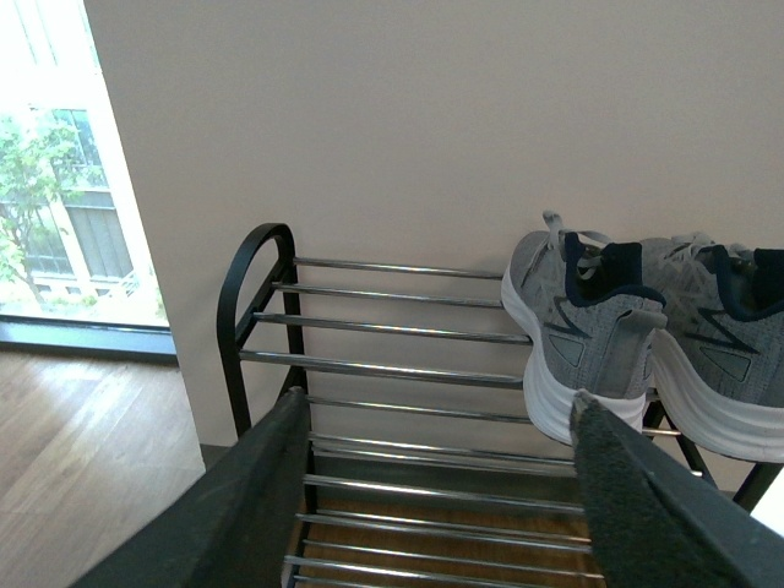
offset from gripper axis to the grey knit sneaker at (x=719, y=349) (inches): right: 8.3, down: 4.8
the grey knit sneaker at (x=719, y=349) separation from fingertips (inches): 12.1
